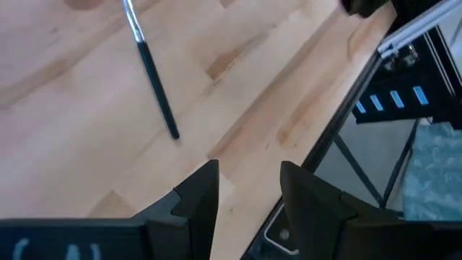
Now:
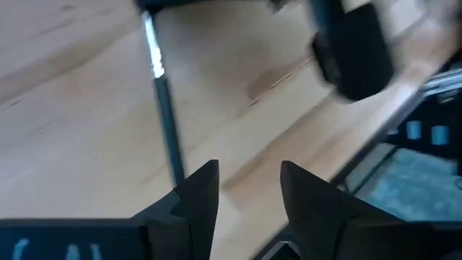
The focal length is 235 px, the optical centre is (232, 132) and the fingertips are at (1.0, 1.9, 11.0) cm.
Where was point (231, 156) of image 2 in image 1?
[213, 127]
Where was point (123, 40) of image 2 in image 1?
[105, 42]
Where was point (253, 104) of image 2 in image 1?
[217, 82]
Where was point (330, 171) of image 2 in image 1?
[316, 132]
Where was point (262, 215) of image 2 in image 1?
[255, 185]
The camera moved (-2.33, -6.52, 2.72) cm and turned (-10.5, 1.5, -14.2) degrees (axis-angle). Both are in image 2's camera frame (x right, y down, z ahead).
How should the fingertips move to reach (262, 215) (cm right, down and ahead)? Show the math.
Match in image 1: (255, 185)
Lens distortion: small
Without the rotation = (255, 185) rotated by (10.5, -1.5, 14.2) degrees = (240, 145)
Disparity in y = 145 - 215 = -70 px
Pixels from centre = 145 - 132 = 13 px
Depth = (focal length · move down - pixels from centre · move ahead) / disparity = (235 · (-6.52) - 13 · 2.72) / (-70) = (-1532.2 - 35.36) / (-70) = -1567.56 / (-70) = 22.4 cm
Right of the camera = (x - centre x) · depth / focal length = (262 - 232) · 22.4 / 235 = 2.9 cm
Down from the camera = (y - centre y) · depth / focal length = (215 - 132) · 22.4 / 235 = 7.9 cm
Offset = (right, down, depth) - fingertips = (2.9, 7.9, 22.4) - (1.0, 1.9, 11.0) = (1.9, 6.0, 11.4) cm
Between the fingers? no
